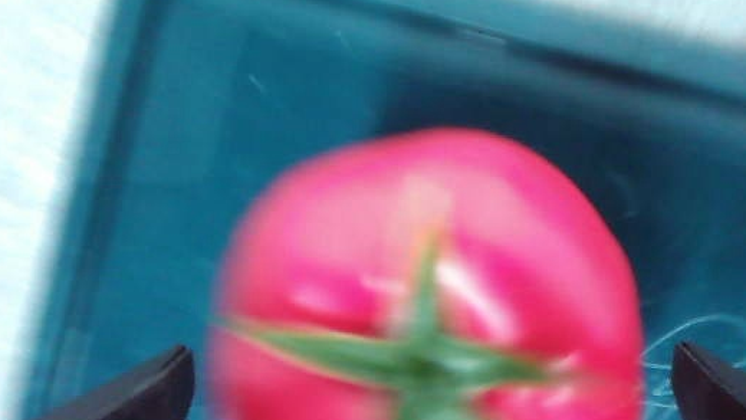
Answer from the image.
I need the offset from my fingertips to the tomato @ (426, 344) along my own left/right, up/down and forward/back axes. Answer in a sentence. The tomato @ (426, 344) is 0.2 cm to the left, 1.8 cm up and 2.1 cm back.
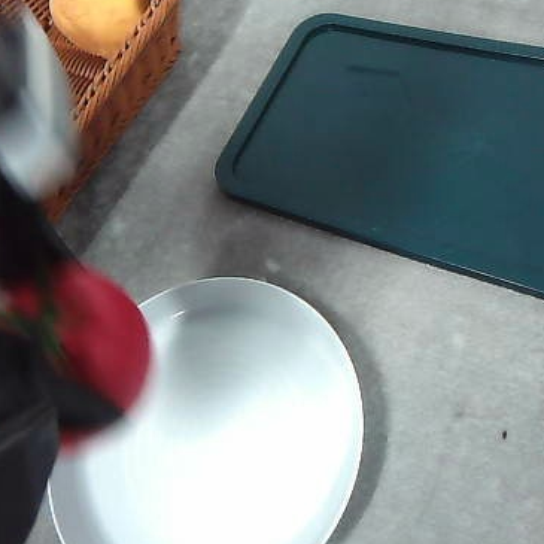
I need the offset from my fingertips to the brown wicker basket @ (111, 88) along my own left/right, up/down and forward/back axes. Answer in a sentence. The brown wicker basket @ (111, 88) is 13.0 cm to the left, 1.7 cm up and 36.1 cm forward.
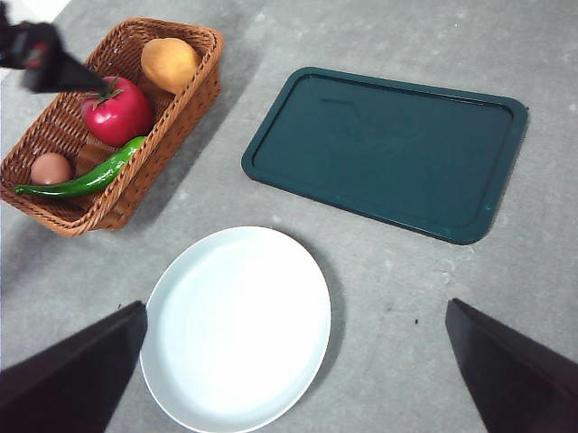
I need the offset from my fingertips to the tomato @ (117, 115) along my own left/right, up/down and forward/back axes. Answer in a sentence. The tomato @ (117, 115) is 21.0 cm to the left, 0.8 cm up and 38.8 cm forward.
